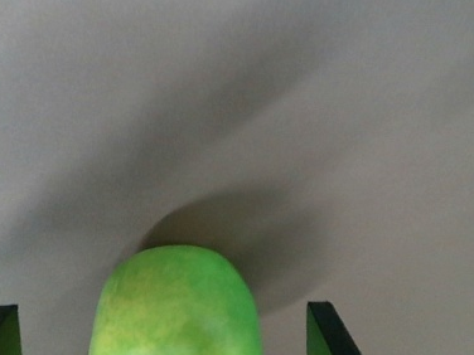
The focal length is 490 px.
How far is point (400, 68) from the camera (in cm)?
21.6
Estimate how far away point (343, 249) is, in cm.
24.9
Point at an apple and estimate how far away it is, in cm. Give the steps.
Pixel: (175, 340)
Opposite edges: (91, 340), (261, 340)
Size in the image = 261 - 91 = 170 px
Actual size ≈ 7.4 cm
Depth = focal length × actual size / size in the image = 490 × 7.4 / 170 = 21.3 cm
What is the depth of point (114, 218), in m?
0.241
